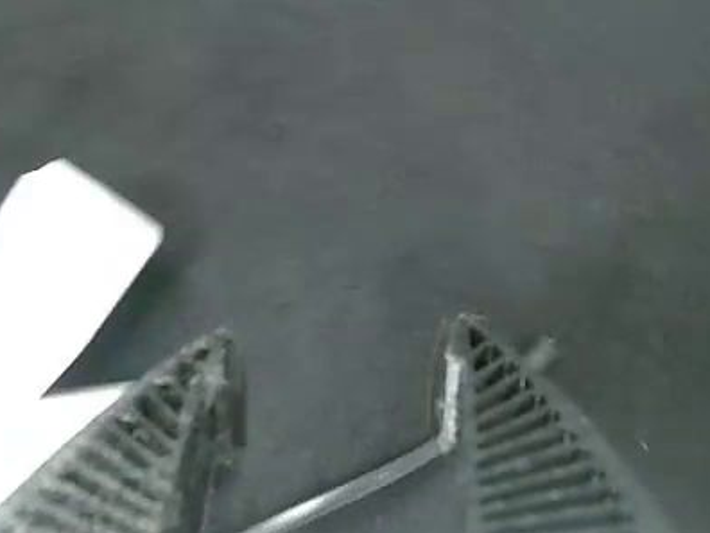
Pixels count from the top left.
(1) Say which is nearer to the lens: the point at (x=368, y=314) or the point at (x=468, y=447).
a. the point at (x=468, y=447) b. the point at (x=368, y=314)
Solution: a
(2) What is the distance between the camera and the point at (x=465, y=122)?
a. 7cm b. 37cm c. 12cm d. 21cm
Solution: d
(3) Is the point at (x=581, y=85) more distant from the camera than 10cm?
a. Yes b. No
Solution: a
